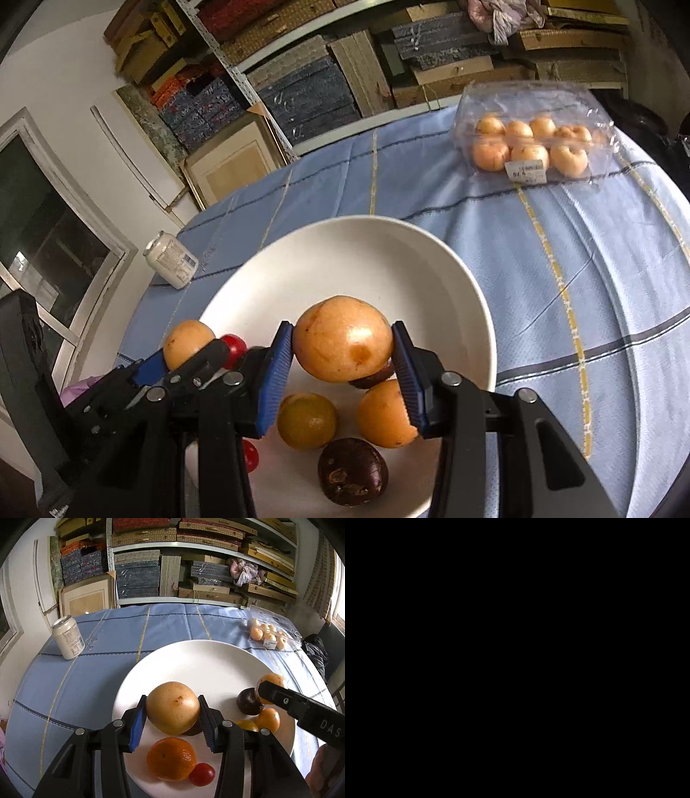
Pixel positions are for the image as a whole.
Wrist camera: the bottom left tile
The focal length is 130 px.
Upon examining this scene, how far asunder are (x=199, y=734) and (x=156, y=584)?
117.9cm

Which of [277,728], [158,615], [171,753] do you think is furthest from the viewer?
[158,615]

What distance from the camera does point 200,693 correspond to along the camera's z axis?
0.628 ft

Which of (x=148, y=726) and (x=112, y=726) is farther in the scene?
(x=148, y=726)

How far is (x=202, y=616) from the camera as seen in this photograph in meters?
0.38

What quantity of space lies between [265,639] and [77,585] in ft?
4.61

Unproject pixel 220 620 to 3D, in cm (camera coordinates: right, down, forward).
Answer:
(14.3, -13.5, 36.9)

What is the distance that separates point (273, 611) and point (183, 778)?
1556mm

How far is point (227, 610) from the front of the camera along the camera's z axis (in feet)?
1.38

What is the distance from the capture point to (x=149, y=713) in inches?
3.88

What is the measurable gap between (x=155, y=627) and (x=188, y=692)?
25.7 centimetres

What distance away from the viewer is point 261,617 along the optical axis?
0.31 metres

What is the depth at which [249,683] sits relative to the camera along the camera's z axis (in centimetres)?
20.1

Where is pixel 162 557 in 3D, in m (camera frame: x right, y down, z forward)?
(-0.089, -0.889, 0.830)

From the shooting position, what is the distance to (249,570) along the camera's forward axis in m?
0.80

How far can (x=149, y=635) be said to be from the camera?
0.30m

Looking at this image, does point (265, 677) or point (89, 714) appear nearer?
point (265, 677)

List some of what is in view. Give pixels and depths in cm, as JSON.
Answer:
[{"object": "bright orange mandarin", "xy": [171, 758], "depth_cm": 9.2}, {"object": "small red cherry tomato", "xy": [202, 774], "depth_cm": 9.3}, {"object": "wide white ceramic plate", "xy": [194, 656], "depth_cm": 22.7}, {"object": "blue checked tabletop", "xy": [97, 681], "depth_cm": 20.4}, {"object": "white drink can", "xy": [68, 636], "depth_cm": 20.6}]
